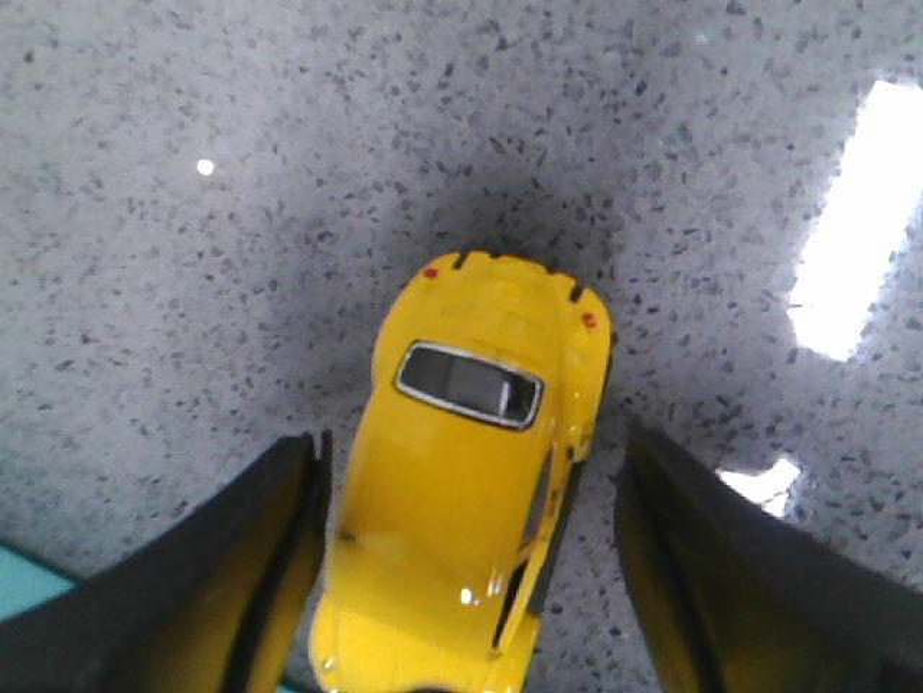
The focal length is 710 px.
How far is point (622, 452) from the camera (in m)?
0.153
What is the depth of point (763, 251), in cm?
13.9
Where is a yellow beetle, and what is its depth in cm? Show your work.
Position in the image: (492, 360)
Edges: (351, 457), (560, 506)
Size in the image = sqrt((560 - 351)^2 + (506 - 457)^2) = 215 px
True size: about 3.7 cm
Depth = focal length * true size / size in the image = 710 * 3.7 / 215 = 12.2 cm
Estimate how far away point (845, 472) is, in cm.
14.1
